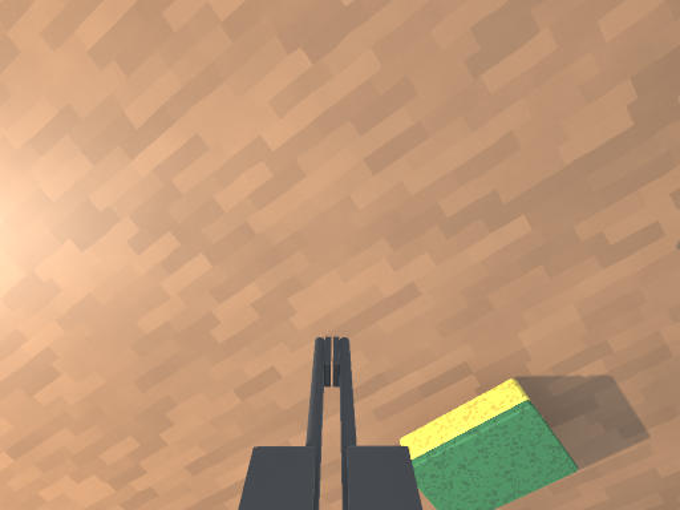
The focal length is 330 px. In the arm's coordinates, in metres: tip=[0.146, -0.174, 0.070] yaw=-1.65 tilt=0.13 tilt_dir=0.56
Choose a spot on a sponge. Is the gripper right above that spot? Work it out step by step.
Sponge: pixel (486, 452)
Going straight down, the gripper lands at: (343, 272)
Offset right in the image ≈ 0.088 m
Offset up in the image ≈ -0.100 m
Image right, in the arm's axes = (cos(yaw), sin(yaw)) = (cos(-1.65), sin(-1.65)) = (-0.079, -0.997)
Image up, in the arm's axes = (-sin(yaw), cos(yaw)) = (0.997, -0.079)
Move = offset right × image right + offset up × image up = 0.088 × (-0.079, -0.997) + (-0.100) × (0.997, -0.079) = (-0.107, -0.080) m
Target = tip + move = (0.146, -0.174) + (-0.107, -0.080) = (0.039, -0.254) m
Length of the move = √((-0.107)² + (-0.080)²) = 0.134 m
Lined up (within 0.02 m)? 0.134 ≥ 0.02, so no
